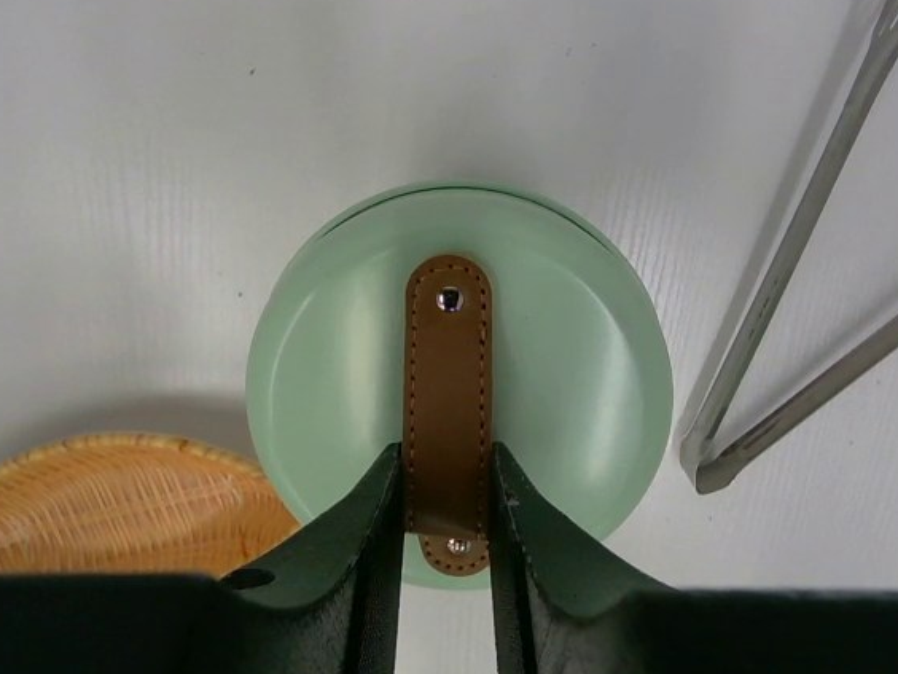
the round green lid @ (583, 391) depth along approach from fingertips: 1.4 centimeters
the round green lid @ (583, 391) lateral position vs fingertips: right: 3.4 centimeters
